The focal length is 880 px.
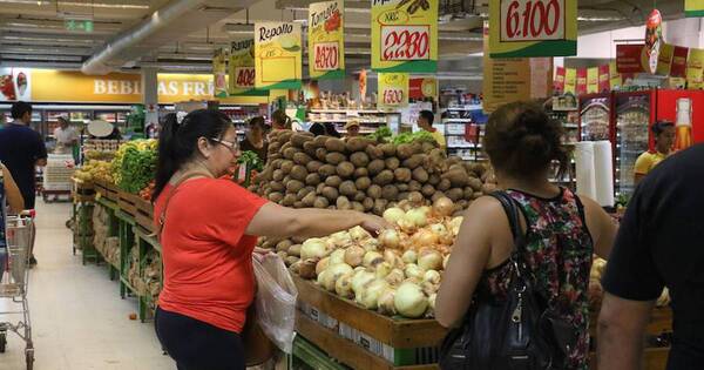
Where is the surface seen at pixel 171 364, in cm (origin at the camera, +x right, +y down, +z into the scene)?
(-127, 126, 621)

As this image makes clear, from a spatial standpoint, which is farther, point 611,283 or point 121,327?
point 121,327

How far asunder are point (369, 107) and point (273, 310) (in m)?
17.4

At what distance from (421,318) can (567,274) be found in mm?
791

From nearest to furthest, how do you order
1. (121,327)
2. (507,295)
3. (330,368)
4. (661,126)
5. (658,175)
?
(658,175)
(507,295)
(330,368)
(121,327)
(661,126)

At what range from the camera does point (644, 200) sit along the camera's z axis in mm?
1616

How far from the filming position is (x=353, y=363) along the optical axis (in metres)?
3.33

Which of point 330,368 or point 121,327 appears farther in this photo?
point 121,327

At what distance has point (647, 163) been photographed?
914 cm

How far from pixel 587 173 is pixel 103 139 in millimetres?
11929

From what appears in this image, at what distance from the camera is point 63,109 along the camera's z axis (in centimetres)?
2525

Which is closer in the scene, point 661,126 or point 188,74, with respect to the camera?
point 661,126

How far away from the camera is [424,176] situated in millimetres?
4988

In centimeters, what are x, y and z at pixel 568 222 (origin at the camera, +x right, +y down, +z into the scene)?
(58, 10, 238)

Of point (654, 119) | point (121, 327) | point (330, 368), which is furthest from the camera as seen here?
point (654, 119)

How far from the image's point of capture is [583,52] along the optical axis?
23078 millimetres

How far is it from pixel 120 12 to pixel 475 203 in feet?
51.3

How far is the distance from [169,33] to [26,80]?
11.4 m

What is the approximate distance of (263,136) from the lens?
10383 millimetres

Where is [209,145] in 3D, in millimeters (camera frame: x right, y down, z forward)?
(-519, -145, 3215)

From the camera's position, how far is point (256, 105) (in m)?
27.8

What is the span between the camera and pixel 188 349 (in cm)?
309

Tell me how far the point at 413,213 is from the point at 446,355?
190 centimetres
